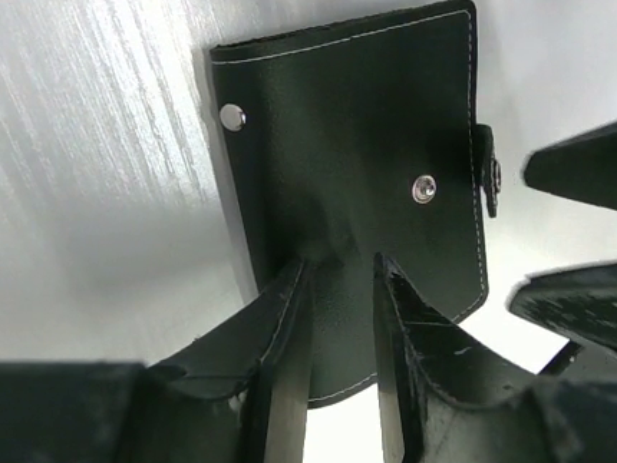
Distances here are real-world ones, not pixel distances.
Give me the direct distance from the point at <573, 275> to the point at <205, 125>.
Approx. 9.9 centimetres
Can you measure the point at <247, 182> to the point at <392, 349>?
Approx. 6.3 centimetres
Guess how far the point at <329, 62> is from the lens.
Approx. 13.6 centimetres
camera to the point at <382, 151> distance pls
Approx. 15.3 centimetres
